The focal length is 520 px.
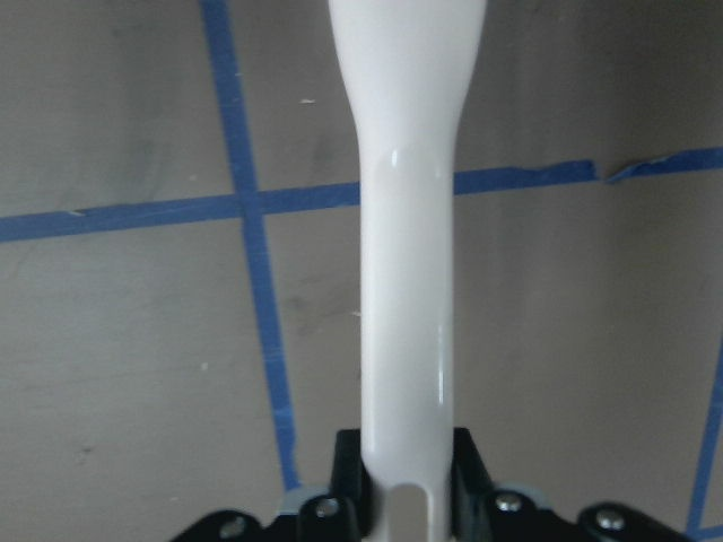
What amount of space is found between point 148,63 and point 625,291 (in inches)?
9.27

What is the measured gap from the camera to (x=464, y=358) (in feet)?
0.85

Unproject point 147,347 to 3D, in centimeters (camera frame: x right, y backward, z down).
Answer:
(-9.6, -23.4, 3.3)

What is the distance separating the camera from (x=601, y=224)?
9.60 inches

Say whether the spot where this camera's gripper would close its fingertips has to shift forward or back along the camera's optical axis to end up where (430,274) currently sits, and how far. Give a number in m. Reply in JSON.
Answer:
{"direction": "back", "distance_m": 0.036}

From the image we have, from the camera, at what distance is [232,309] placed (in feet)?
0.77

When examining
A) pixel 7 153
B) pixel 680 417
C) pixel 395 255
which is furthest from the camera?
pixel 680 417

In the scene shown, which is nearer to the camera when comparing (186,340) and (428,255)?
(428,255)

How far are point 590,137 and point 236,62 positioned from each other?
0.15 m

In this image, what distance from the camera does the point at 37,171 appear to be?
0.20 m

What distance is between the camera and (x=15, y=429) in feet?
0.78

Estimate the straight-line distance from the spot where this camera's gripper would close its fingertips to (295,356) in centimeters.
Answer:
9.8

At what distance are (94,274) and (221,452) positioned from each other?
0.10 metres

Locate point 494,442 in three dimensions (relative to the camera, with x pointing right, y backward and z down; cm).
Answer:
(7.0, -28.0, 9.0)

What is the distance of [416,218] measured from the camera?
0.403 feet

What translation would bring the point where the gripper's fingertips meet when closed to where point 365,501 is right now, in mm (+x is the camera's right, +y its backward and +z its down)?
(-12, 33, -2)

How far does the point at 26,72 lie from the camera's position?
0.19 m

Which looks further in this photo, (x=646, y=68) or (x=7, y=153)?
(x=646, y=68)

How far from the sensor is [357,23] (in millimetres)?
117

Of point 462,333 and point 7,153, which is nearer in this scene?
point 7,153

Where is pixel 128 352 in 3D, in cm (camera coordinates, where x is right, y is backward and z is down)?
(-10.5, -23.4, 3.6)

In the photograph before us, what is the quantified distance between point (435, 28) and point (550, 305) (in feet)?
0.56

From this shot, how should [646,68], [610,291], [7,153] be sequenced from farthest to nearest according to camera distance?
[610,291] → [646,68] → [7,153]

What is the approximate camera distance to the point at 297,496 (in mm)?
118

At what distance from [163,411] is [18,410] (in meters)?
0.06

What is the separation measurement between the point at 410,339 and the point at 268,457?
0.17m

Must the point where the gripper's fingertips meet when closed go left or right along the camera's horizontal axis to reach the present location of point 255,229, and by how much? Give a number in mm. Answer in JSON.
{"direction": "left", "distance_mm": 58}
